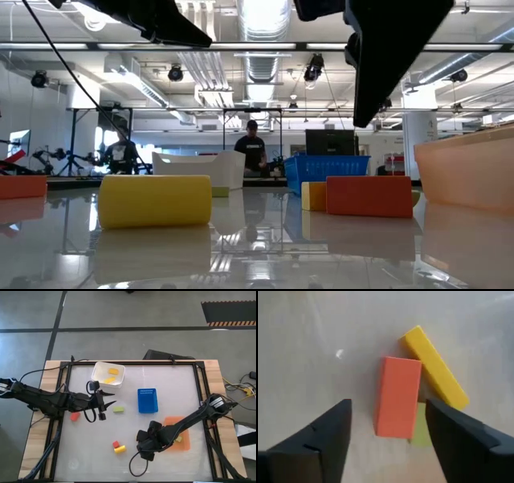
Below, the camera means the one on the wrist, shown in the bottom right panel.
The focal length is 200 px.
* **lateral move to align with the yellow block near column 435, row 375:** Right by 3.7cm
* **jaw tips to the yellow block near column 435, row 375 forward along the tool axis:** 5.4cm
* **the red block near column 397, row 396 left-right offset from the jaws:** Right by 0.6cm
